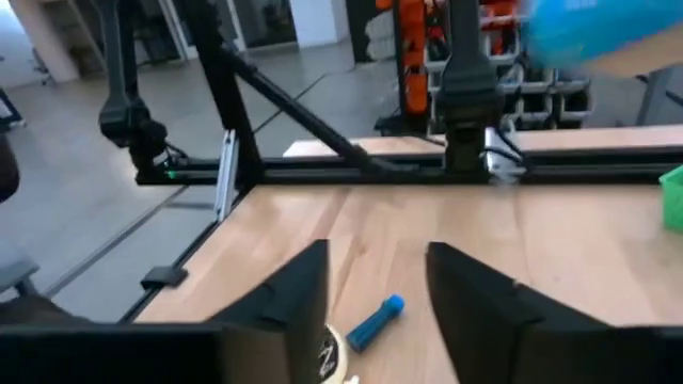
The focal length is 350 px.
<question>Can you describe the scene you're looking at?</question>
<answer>I'm looking across a light wooden tabletop with black metal rails along its edges and black robot arms or posts beyond it. Between my dark gripper fingers are a small blue object and part of a round, pale-rimmed item, with a bit of something green at the right edge. Behind the table are a grey floor and a rack holding orange and grey items, and something blue is blurred at the top right.</answer>
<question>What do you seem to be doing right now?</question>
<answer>Probably reaching for an object on the table</answer>
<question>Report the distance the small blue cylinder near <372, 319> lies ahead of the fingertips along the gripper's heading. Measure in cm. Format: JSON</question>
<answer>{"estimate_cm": 16.0}</answer>
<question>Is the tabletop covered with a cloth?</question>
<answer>No, it's bare wood.</answer>
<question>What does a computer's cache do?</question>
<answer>Keeps frequently used data ready for quick access</answer>
